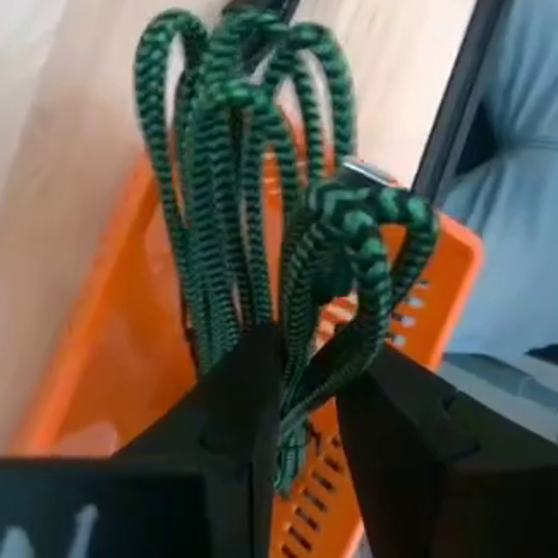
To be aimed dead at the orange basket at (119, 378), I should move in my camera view down.
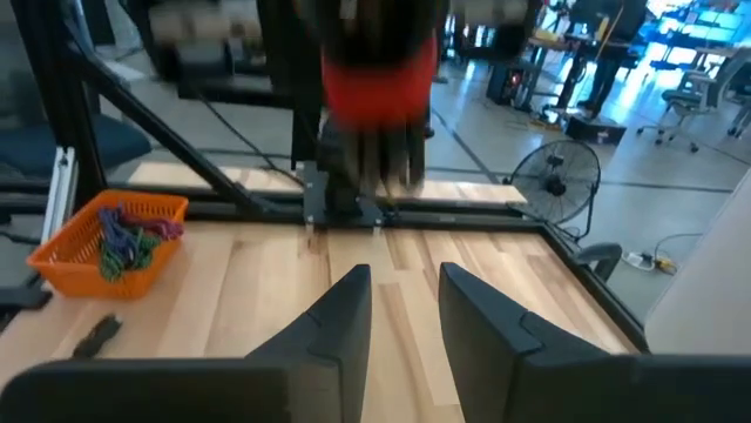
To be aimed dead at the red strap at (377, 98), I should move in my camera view up.
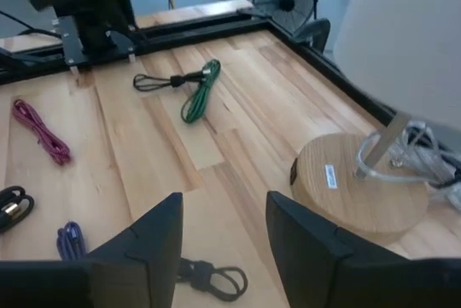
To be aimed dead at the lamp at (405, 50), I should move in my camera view up.
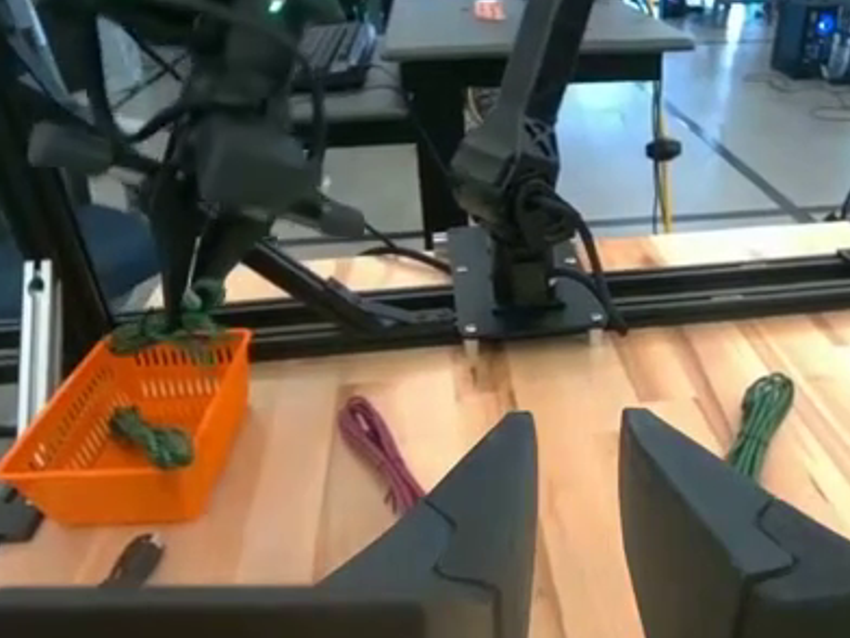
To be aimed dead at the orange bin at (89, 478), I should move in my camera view down.
